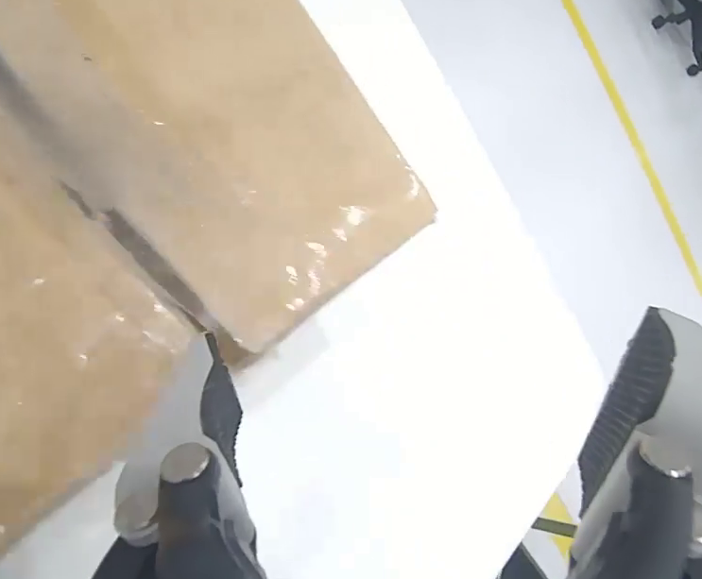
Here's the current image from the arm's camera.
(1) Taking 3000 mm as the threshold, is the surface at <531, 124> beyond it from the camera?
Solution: no
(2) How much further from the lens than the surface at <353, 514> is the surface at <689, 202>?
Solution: Something like 1650 mm.
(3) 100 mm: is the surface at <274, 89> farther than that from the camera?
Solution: yes
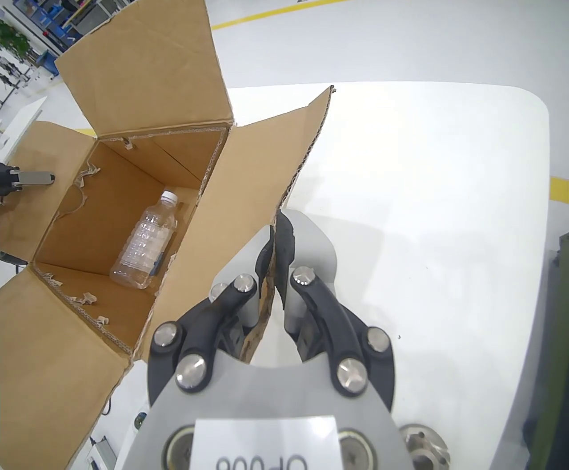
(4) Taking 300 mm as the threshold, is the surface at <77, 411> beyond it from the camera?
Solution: no
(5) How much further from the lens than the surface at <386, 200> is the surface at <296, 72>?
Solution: Something like 1088 mm.
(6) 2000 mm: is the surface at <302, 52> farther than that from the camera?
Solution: no
